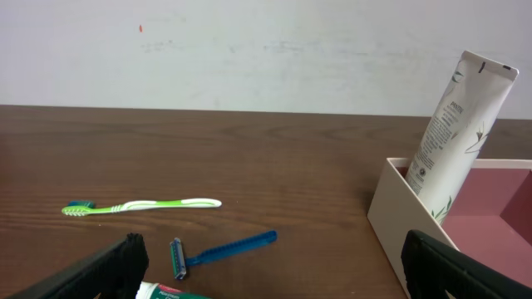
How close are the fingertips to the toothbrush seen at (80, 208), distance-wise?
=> I estimate 33.1 centimetres.
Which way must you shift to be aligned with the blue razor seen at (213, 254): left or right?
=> Hmm, left.
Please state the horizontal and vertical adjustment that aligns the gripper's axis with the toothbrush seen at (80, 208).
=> It's 23.2 centimetres left and 13.7 centimetres down.
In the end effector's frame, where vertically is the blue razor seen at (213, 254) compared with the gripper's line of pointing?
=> Offset is 15.5 centimetres down.
